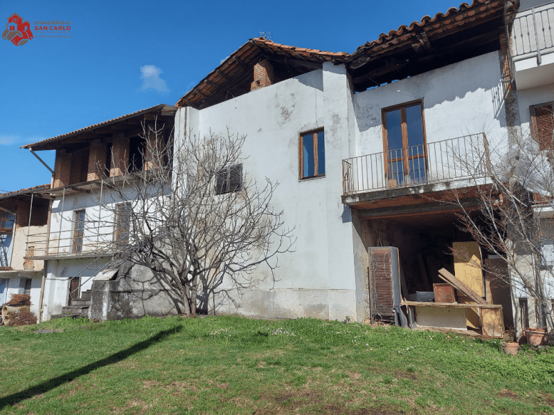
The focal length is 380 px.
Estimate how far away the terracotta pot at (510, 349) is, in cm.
681.2
